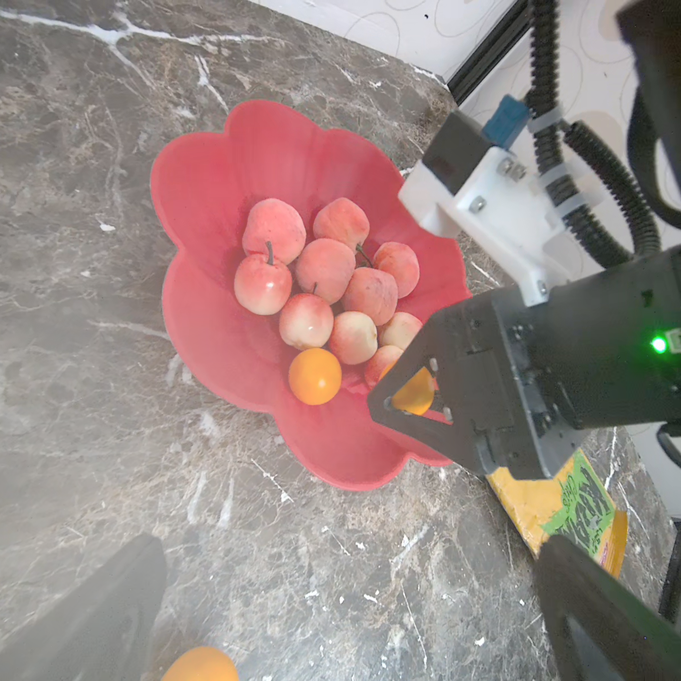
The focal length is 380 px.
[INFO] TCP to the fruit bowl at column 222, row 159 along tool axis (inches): 7.6
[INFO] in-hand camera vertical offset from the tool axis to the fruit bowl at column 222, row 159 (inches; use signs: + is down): -2.9
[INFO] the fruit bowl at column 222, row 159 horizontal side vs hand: left
